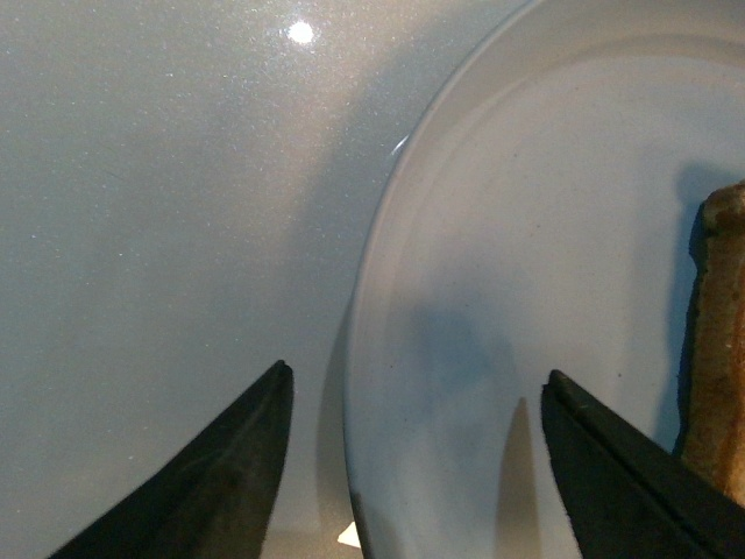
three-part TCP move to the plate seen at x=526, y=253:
right by 2.9 centimetres, up by 2.0 centimetres, forward by 2.4 centimetres
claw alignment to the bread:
right by 7.1 centimetres, down by 1.4 centimetres
